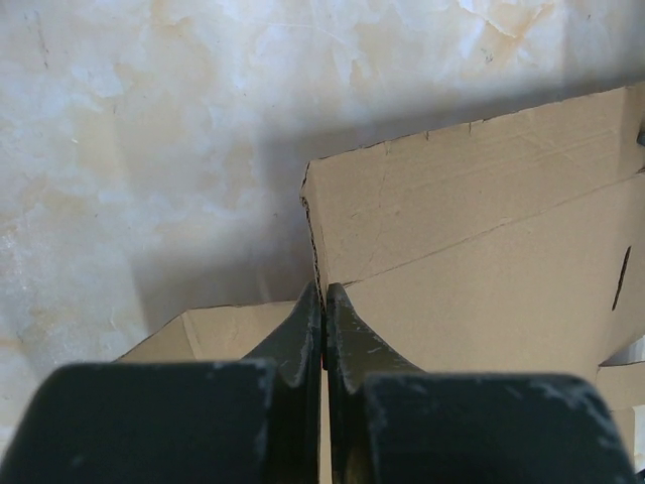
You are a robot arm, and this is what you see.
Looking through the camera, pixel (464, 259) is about 9 inches away.
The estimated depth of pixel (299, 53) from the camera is 8 inches.
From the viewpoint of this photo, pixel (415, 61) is 9 inches away.
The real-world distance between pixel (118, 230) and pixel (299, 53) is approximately 5 inches.
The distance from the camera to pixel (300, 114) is 8 inches.
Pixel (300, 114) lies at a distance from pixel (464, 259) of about 5 inches.
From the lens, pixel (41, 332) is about 7 inches away.
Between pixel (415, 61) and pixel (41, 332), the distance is 10 inches.
